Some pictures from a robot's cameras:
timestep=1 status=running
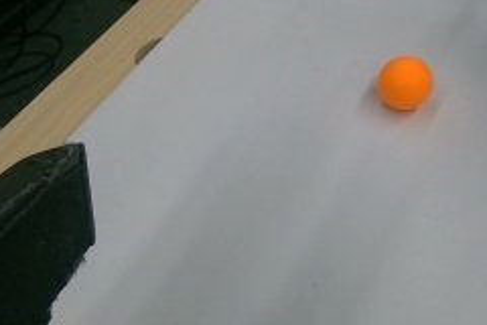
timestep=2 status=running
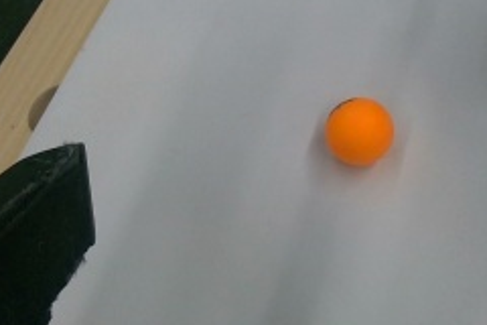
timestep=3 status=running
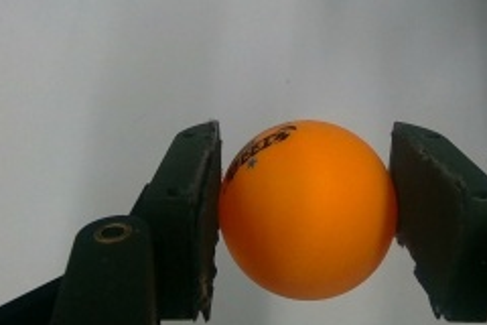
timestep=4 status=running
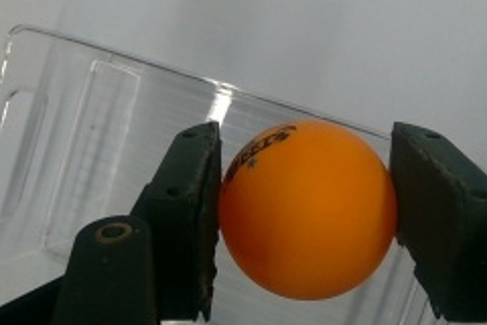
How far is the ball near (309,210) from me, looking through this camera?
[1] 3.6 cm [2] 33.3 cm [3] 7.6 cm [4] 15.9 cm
3
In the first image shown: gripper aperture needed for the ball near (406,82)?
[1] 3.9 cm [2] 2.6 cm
1
